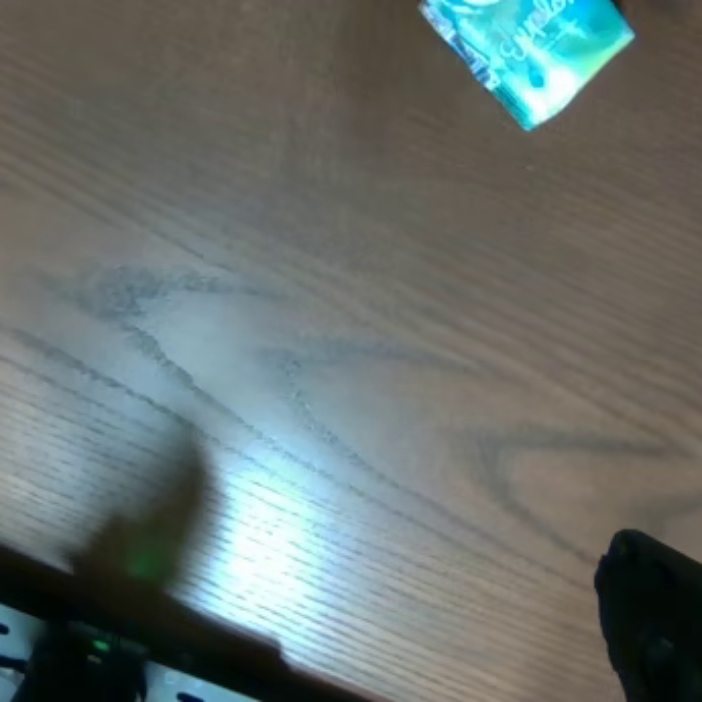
Query: how far left-right is the teal packet located at x=534, y=27 relative to the hand
1: right: 10.7 cm 2: left: 10.7 cm
Result: 1
Query: 55 cm forward along the gripper axis — would that still leave it short of the teal packet located at x=534, y=27?
1: Yes 2: No
Result: 2
Query: What's the image-vertical offset of the teal packet located at x=534, y=27 from the gripper's line in the wrist camera?
1: up: 6.8 cm 2: down: 6.8 cm
Result: 1
